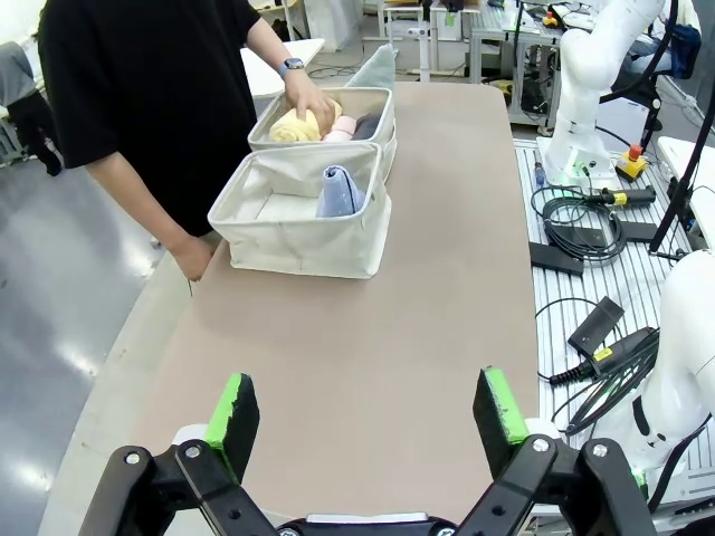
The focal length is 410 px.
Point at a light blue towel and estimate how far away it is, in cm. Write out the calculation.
Pixel: (341, 198)
Edge pixels: (340, 166), (340, 216)
Span in pixels = 216 - 166 = 50 px
True span: about 7.5 cm
Depth = focal length * true span / span in pixels = 410 * 7.5 / 50 = 61.5 cm
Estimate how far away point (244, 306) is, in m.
0.679
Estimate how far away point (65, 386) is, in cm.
159.7
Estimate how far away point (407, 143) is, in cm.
93.7
